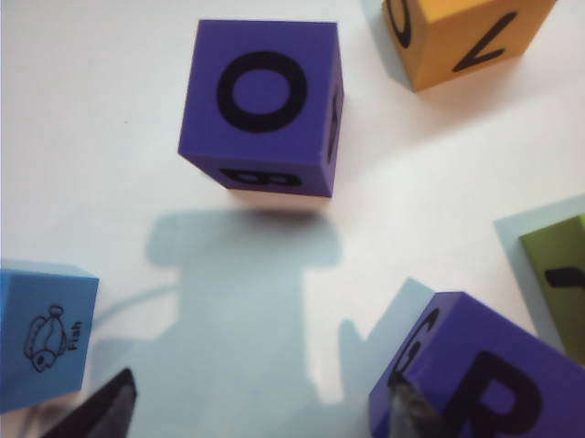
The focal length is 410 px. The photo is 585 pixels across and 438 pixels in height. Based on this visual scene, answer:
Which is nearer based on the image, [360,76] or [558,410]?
[558,410]

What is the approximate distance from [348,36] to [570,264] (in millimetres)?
134

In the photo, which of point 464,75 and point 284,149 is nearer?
point 284,149

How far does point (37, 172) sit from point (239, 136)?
13.3 centimetres

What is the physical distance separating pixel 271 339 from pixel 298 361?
14mm

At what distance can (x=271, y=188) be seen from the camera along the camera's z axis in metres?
0.18

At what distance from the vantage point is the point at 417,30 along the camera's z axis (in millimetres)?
152

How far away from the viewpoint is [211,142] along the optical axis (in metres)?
0.14

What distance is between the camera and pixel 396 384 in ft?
0.30

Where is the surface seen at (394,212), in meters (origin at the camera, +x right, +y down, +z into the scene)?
(0.040, -0.003, 0.178)

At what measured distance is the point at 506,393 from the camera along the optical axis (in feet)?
0.37

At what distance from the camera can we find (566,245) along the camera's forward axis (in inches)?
5.24

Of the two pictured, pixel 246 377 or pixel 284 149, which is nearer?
pixel 284 149

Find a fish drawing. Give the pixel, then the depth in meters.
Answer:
[41,333], 0.161 meters

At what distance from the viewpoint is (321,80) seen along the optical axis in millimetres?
140

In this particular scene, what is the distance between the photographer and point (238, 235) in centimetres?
18.8

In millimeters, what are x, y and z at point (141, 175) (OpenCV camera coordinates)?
(-77, -22, 202)

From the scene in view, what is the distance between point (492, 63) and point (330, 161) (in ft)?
0.28
